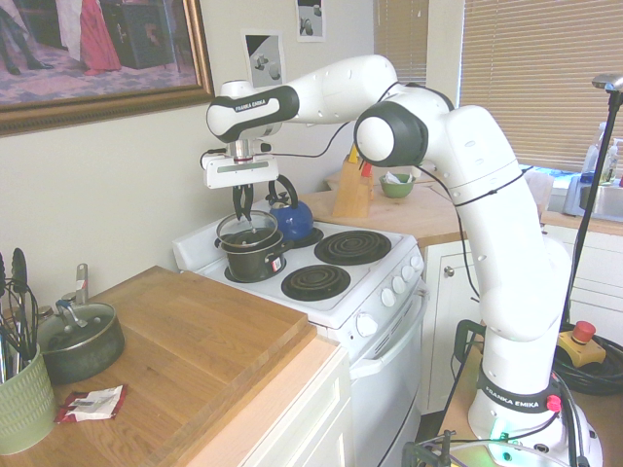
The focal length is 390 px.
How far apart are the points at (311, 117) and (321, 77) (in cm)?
7.3
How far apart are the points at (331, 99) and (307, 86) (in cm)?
5.8
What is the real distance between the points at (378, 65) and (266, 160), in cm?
45.8
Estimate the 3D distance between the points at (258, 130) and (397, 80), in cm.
34.0
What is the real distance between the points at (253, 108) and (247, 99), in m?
0.022
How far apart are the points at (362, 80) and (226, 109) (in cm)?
30.5
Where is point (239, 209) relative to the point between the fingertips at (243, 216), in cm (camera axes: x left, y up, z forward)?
0.6, 1.7, -2.4
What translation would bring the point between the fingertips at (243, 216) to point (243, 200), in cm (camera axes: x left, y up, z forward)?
-0.2, 4.2, -1.2
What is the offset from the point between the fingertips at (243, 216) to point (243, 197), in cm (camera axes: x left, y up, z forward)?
-0.3, 4.9, -1.7
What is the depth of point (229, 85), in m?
0.916
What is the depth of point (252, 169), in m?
1.024
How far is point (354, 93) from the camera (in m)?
0.667
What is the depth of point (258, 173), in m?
1.035
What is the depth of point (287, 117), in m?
0.743
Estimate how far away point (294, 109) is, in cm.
72.8
